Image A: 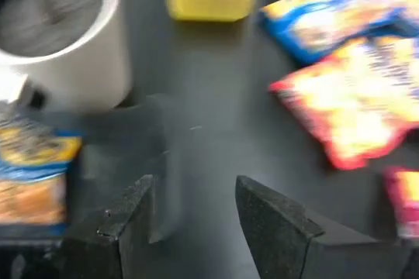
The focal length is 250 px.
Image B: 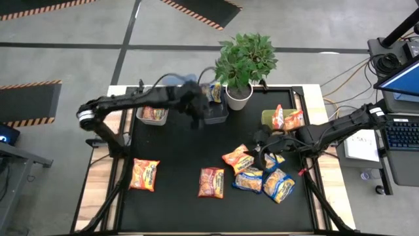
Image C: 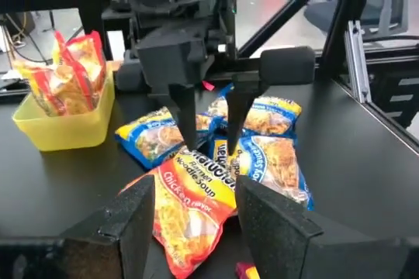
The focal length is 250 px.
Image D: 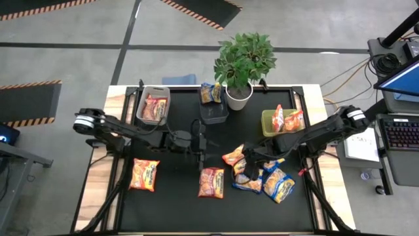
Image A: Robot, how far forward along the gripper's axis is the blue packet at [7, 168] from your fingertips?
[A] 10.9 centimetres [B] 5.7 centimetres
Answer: [A]
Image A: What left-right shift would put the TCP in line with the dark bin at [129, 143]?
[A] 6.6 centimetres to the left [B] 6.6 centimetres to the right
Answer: [A]
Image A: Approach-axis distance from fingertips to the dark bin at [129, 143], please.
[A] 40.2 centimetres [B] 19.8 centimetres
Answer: [B]
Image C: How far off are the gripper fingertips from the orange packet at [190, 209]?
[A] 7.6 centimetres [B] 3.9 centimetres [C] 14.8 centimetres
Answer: [C]
